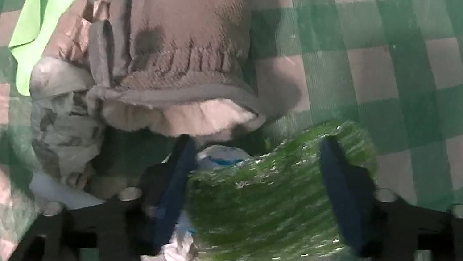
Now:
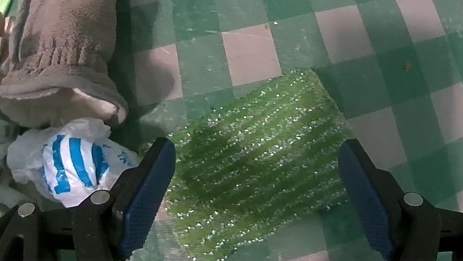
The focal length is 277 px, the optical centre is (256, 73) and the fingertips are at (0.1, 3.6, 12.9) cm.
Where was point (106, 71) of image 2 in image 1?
[243, 79]
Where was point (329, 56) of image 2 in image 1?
[435, 82]
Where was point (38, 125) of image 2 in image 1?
[136, 128]
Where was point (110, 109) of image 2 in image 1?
[245, 118]
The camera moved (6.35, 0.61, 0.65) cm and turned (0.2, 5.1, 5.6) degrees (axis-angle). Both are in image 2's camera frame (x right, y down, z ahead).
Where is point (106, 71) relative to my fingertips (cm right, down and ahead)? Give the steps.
Same point in image 1: (243, 79)
Lens distortion: too large to triangulate
Depth by eye ≈ 13.8 cm
Right of the camera ≈ -8.4 cm
Down from the camera ≈ -0.1 cm
Offset = (right, down, depth) − fingertips = (-8.4, -0.1, 13.8) − (0.1, 3.6, 12.9) = (-8.5, -3.7, 0.9) cm
Between the fingers? no
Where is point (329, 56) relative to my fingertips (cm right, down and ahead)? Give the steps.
Same point in image 1: (435, 82)
Lens distortion: too large to triangulate
Depth by eye ≈ 16.5 cm
Right of the camera ≈ 4.5 cm
Down from the camera ≈ -1.0 cm
Offset = (right, down, depth) − fingertips = (4.5, -1.0, 16.5) − (0.1, 3.6, 12.9) = (4.4, -4.6, 3.6) cm
Between the fingers? no
